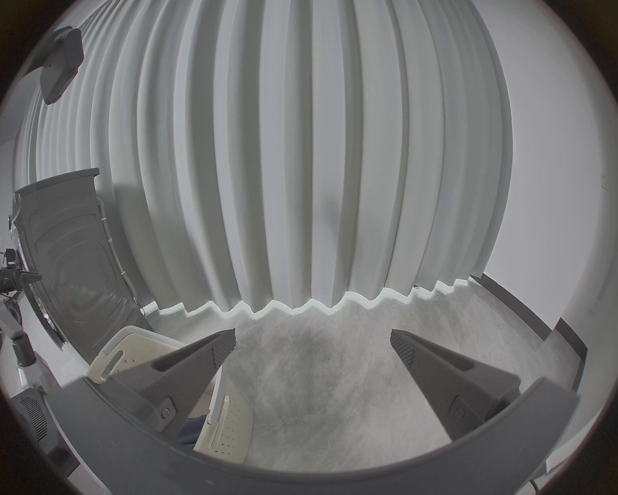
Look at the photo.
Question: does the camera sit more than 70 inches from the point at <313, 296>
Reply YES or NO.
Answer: NO.

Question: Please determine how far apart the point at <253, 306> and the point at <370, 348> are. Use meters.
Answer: approx 0.601 meters

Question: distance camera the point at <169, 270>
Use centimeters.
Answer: I'd estimate 67.7 centimeters.

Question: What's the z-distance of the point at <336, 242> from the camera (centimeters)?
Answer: 71.9 centimeters from the camera.

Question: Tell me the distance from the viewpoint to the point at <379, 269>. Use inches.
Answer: It's roughly 32.0 inches from the lens.

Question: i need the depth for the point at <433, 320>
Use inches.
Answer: 29.2 inches or so.

